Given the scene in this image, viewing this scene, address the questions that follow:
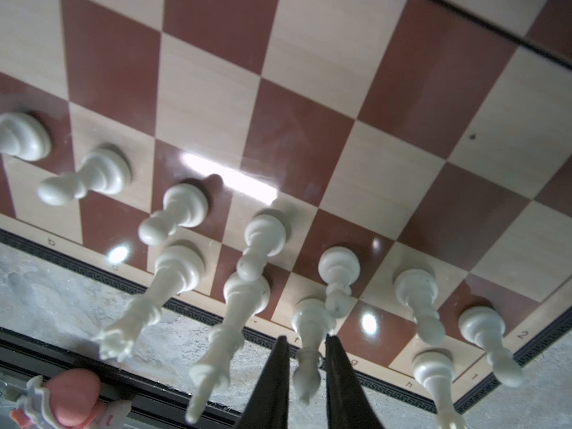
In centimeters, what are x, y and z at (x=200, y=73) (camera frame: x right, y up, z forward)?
(-2.6, 4.0, 7.6)

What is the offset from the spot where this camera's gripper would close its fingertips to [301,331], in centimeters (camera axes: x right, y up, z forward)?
(0.0, 0.4, 0.6)

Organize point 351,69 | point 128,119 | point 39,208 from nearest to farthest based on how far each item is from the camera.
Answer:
point 351,69 < point 128,119 < point 39,208

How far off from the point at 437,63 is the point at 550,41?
27 mm

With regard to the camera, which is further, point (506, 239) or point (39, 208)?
point (39, 208)

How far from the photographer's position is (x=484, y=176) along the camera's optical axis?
0.232ft

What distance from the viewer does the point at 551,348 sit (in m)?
0.112

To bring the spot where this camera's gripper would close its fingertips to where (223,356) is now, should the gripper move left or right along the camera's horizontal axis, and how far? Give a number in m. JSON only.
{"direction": "left", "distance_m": 0.027}

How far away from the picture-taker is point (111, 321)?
0.168m

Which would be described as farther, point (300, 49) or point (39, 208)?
point (39, 208)

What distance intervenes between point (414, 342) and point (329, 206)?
0.074 metres

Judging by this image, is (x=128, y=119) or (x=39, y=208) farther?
(x=39, y=208)

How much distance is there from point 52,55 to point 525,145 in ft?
0.486

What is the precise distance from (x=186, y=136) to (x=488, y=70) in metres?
0.092

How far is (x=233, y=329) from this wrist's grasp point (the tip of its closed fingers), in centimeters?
2.9

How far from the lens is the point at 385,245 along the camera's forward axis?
0.088 meters

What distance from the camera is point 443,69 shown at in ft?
0.203

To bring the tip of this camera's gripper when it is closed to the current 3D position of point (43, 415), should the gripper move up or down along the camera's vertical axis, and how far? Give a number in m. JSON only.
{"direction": "down", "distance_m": 0.061}

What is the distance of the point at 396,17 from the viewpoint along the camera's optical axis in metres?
0.060

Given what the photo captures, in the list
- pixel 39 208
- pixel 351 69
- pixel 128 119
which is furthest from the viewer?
pixel 39 208

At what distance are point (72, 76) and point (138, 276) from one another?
0.080 metres

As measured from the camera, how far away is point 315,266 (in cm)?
9.8

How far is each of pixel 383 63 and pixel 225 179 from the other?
61mm

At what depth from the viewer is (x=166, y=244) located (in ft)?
0.360

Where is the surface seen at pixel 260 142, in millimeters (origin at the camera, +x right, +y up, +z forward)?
(-8, 23, 81)

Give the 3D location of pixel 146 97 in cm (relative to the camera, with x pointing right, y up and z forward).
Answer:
(-4.5, 3.6, 8.3)

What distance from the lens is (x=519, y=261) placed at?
80 mm
